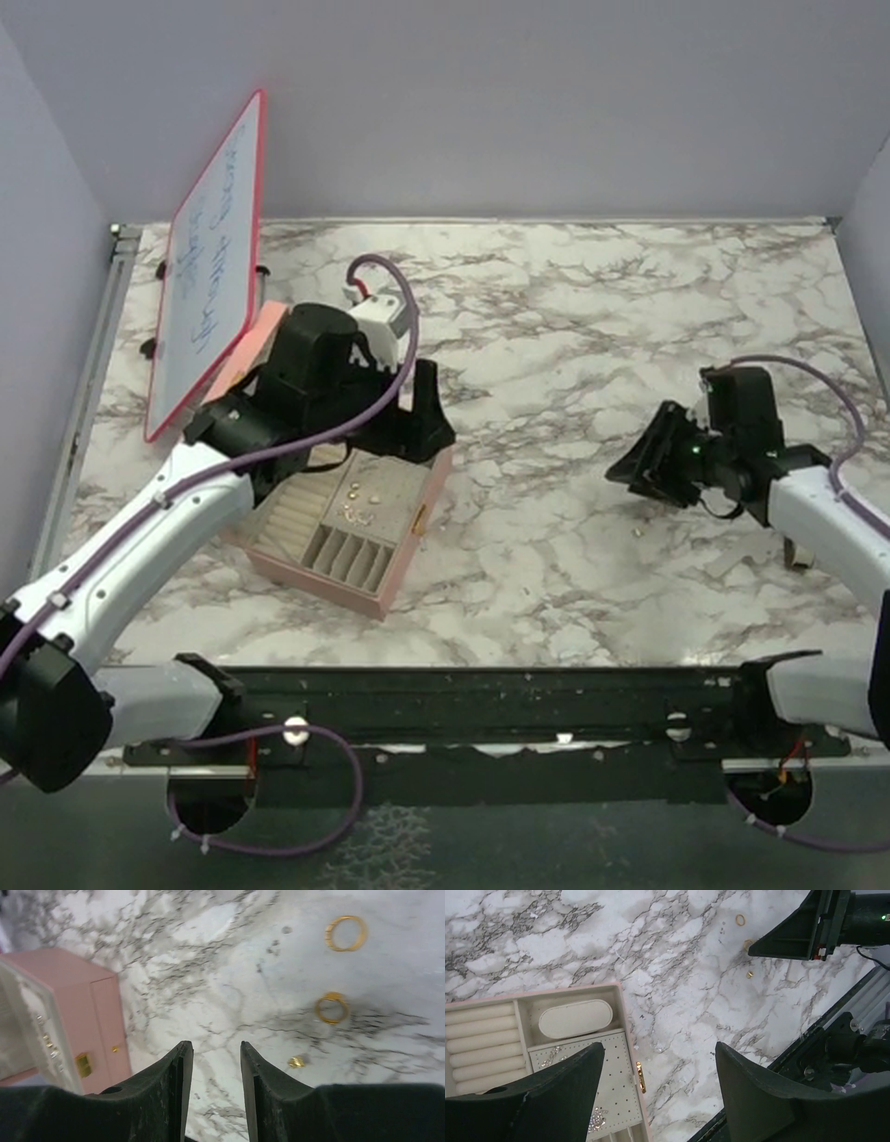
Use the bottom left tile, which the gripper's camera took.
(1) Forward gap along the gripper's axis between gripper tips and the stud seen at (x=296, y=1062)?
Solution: 1.3 centimetres
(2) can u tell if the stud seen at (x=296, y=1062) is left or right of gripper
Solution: right
